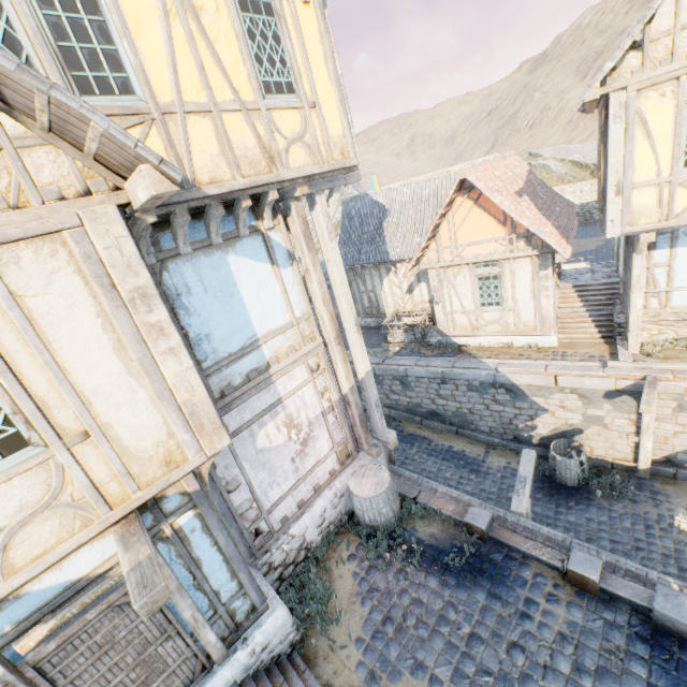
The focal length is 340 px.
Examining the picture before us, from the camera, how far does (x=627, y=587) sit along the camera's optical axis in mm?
5160

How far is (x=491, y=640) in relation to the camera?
515 centimetres

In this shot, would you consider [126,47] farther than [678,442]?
No

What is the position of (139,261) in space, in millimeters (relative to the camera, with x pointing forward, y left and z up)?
(3590, 2137, 858)

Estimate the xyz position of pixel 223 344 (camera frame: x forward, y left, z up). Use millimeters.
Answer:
(5555, 1935, -9)

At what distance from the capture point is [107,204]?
3.44 meters

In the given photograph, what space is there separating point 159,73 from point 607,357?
12706 mm

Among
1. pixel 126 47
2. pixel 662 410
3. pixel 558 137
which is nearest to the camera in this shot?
pixel 126 47

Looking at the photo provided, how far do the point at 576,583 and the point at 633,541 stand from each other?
5233 millimetres

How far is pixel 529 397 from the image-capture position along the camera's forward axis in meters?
11.3

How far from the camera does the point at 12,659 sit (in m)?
3.46

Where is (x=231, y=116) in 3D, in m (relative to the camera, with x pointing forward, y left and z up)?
(4.73, 1.54, 3.13)

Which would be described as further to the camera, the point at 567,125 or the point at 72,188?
the point at 567,125

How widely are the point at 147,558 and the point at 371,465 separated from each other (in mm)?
5046

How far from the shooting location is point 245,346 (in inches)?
230

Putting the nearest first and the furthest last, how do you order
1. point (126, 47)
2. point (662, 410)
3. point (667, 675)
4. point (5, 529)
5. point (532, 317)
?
point (5, 529) < point (126, 47) < point (667, 675) < point (662, 410) < point (532, 317)

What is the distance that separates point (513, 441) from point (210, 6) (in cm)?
1366

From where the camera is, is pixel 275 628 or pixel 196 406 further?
pixel 275 628

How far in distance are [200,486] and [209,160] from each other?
4.31 metres

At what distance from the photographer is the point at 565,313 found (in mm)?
12367

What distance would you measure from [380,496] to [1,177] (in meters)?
6.96

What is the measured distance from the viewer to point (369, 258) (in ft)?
54.3

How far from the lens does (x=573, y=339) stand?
11.9m
